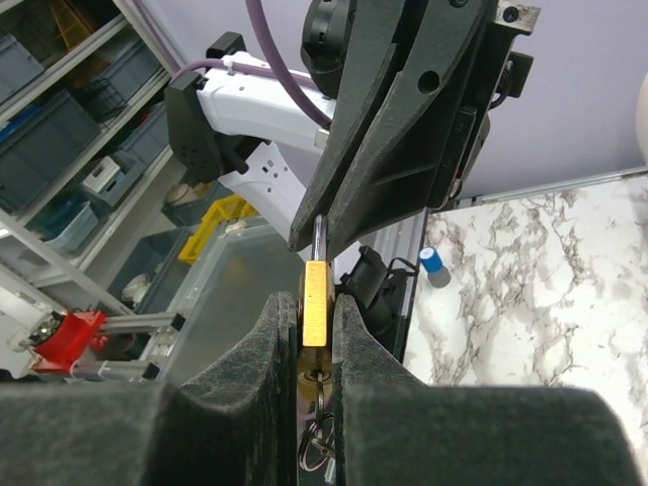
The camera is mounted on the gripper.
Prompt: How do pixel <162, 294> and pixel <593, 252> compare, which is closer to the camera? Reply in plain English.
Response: The nearer one is pixel <593, 252>.

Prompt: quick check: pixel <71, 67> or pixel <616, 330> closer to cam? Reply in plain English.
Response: The closer one is pixel <616, 330>.

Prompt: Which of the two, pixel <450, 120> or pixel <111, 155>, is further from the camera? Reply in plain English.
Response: Looks like pixel <111, 155>.

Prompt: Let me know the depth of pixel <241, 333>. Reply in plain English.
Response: I'd estimate 0.821 m.

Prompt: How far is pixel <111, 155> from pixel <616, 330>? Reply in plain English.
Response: I get 2.340 m.

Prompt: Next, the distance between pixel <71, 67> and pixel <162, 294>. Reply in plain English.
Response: roughly 1.182 m

